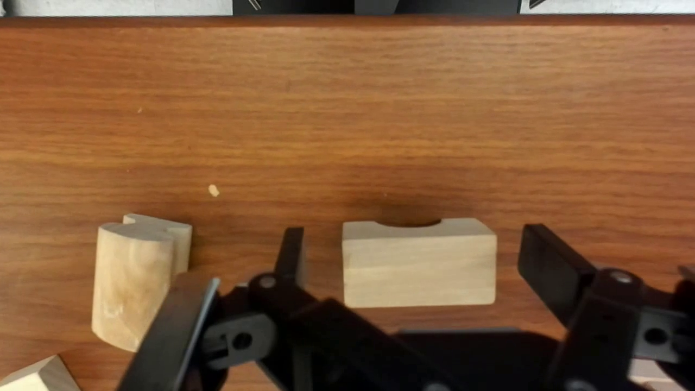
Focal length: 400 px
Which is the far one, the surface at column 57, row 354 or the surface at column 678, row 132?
the surface at column 57, row 354
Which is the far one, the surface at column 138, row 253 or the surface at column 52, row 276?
the surface at column 52, row 276
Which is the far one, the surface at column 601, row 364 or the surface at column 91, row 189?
the surface at column 91, row 189
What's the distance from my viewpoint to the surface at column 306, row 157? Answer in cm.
18.5 cm
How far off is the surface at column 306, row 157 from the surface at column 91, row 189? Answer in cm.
10.5 cm
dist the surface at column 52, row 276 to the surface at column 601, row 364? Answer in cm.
23.3 cm
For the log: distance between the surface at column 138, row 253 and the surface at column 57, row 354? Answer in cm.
10.0 cm
